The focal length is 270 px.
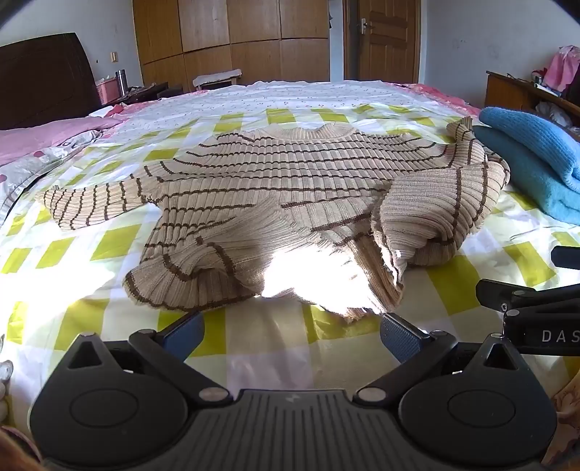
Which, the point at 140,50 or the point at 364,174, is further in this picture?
the point at 140,50

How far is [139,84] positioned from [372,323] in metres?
2.664

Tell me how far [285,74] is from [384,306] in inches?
95.25

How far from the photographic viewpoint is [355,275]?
0.183 m

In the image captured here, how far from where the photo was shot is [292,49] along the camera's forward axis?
1.848m

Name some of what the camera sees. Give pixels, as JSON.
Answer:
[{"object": "pink quilt", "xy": [44, 138]}]

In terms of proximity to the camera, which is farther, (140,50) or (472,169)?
(140,50)

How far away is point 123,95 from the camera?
4.057 feet

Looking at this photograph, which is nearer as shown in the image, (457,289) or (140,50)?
(457,289)

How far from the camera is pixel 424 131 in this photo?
0.469 m

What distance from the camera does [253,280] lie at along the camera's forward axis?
0.557ft

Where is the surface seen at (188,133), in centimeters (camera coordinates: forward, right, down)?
(50.4, -21.8, -24.9)

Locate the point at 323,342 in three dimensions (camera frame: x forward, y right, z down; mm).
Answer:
(173, 21, 60)

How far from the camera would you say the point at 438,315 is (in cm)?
18.2

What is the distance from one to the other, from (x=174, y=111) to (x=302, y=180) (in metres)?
0.801

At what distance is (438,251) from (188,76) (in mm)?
2513

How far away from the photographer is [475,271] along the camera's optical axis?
0.687 feet

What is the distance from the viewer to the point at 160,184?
0.987ft
